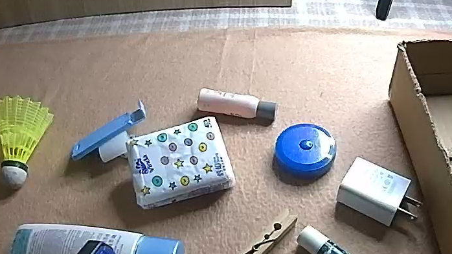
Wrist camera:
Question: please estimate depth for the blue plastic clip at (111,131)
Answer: 32.0 centimeters

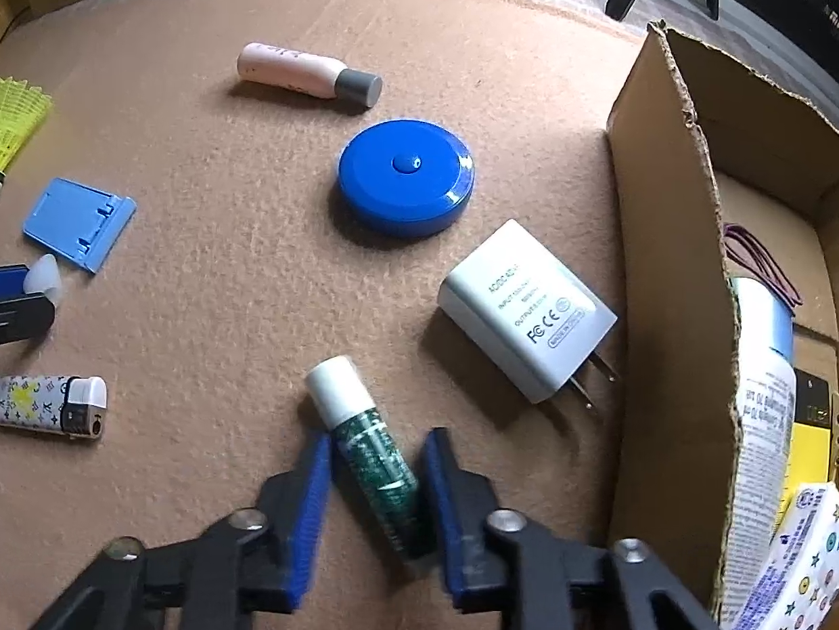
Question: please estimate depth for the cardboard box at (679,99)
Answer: 8.8 centimeters

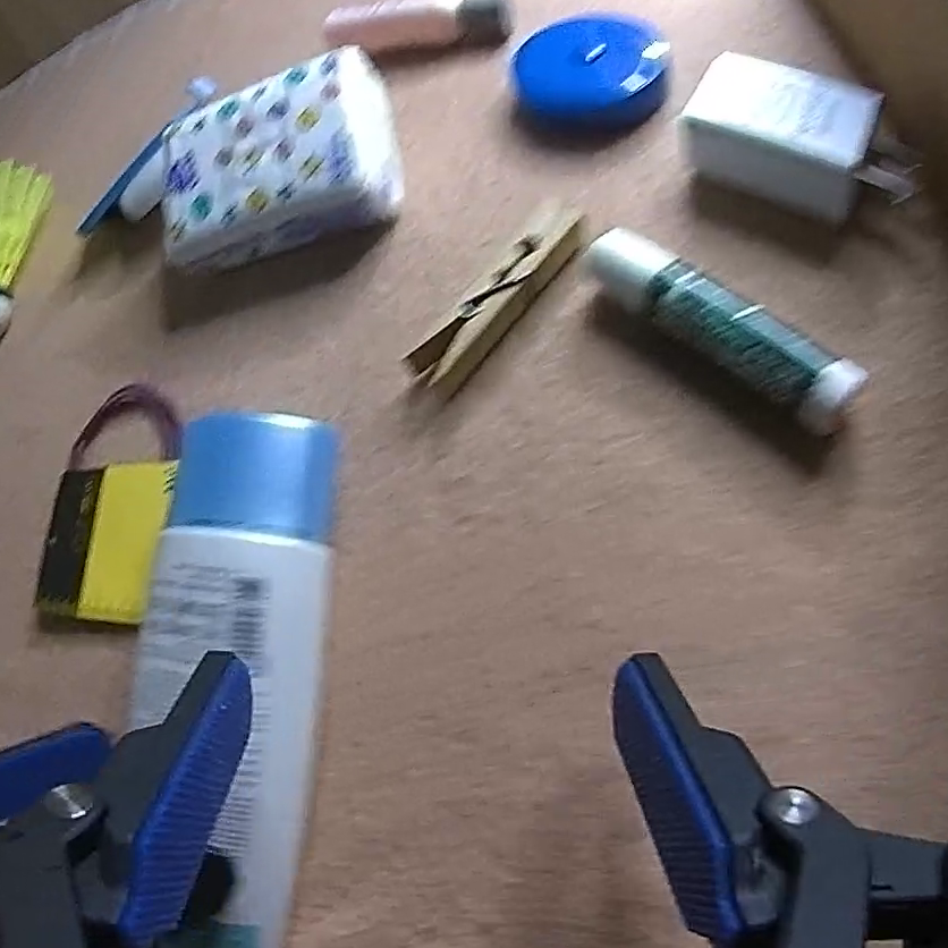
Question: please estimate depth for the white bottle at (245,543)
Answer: 16.1 centimeters

